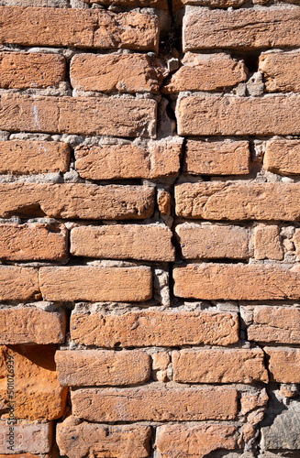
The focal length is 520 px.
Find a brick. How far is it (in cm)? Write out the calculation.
Pixel: (155, 329)
Endpoints: (71, 329), (238, 327)
Apparent size = √((238 - 71)² + (329 - 327)²) = 167 px
True size ≈ 26.0 cm
Distance from the camera = focal length · true size / apparent size = 520 · 26.0 / 167 = 81.0 cm
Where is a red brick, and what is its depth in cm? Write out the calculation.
Pixel: (153, 404)
Endpoints: (72, 404), (236, 404)
Apparent size = 236 - 72 = 164 px
True size ≈ 25.5 cm
Distance from the camera = focal length · true size / apparent size = 520 · 25.5 / 164 = 80.9 cm
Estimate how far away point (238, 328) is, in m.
0.82
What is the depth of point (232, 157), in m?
0.82
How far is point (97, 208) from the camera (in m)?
0.81
